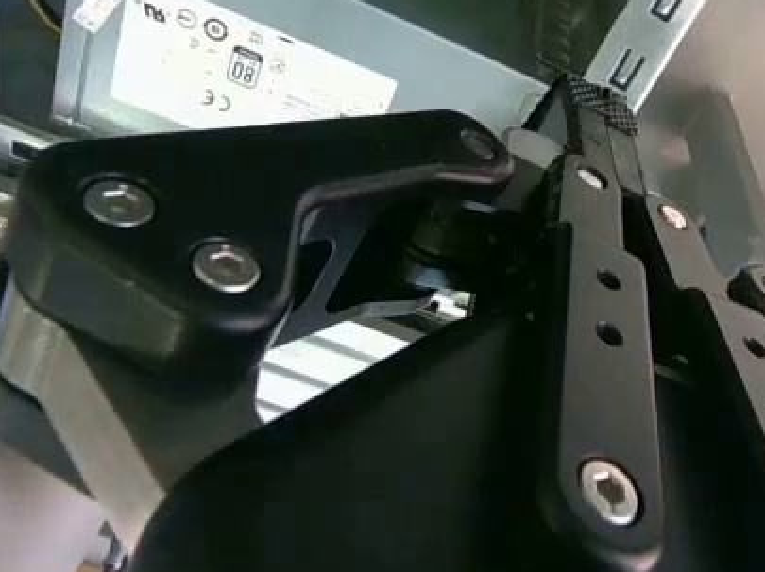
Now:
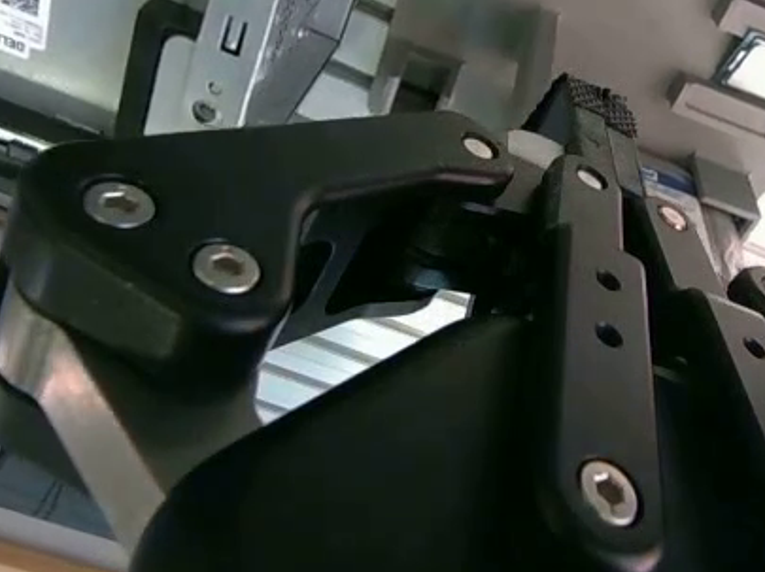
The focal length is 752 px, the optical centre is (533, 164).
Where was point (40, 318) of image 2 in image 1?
on the gripper
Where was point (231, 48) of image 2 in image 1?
hidden
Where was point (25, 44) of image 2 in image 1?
hidden
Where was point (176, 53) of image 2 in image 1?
hidden
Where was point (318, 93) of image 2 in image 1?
hidden
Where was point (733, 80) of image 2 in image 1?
out of view
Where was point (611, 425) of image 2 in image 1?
on the gripper
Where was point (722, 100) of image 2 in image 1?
out of view
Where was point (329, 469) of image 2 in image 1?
on the gripper
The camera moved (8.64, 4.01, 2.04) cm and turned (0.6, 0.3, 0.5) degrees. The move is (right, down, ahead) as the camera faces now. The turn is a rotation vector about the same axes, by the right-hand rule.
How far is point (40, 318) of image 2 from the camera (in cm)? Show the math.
In image 1: it moves with the camera, so can't triangulate
Depth by eye ≈ 7.3 cm
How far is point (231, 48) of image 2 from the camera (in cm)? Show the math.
In image 1: hidden, so can't triangulate
Depth by eye ≈ 19.9 cm
